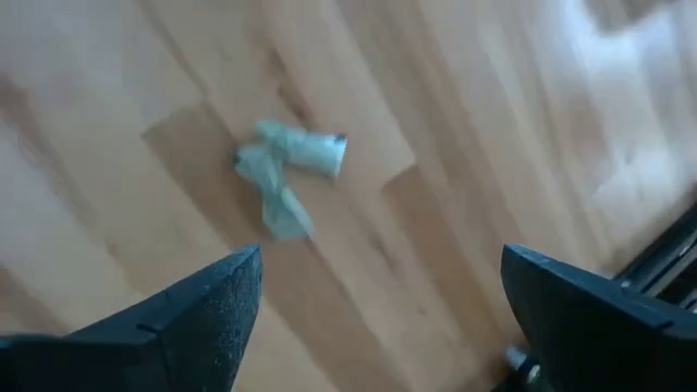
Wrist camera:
the crumpled sachet at (315, 151) side relative to gripper (left/right):
Left
the crumpled sachet at (315, 151) forward offset from the fingertips along the approach axis:
11.5cm
